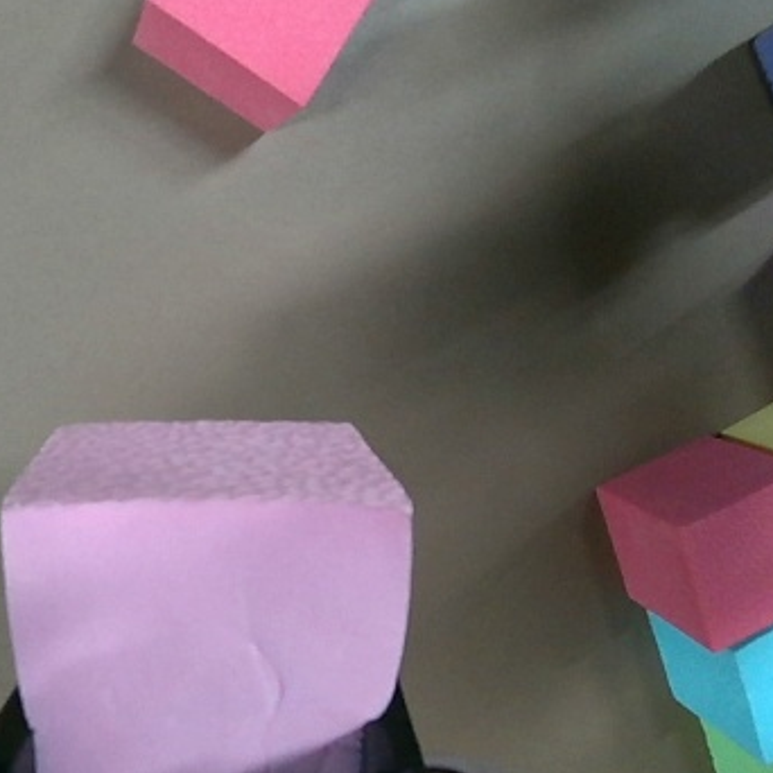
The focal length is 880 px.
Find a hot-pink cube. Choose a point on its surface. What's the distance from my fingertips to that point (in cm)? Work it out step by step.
Where the fingertips would meet: at (211, 734), depth ≈ 16.4 cm
Hot-pink cube: at (715, 527), depth ≈ 34.2 cm
Ahead = object depth - fingertip depth = 34.2 - 16.4 = 17.8 cm
Right of the fingertips ≈ 18.7 cm
Down from the fingertips ≈ -1.3 cm
Straight-line distance = sqrt(ahead^2 + right^2 + down^2) = sqrt(17.8^2 + 18.7^2 + (-1.3)^2) = 25.8 cm
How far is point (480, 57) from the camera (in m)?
0.350
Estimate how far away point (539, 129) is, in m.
0.360
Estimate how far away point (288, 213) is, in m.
0.345
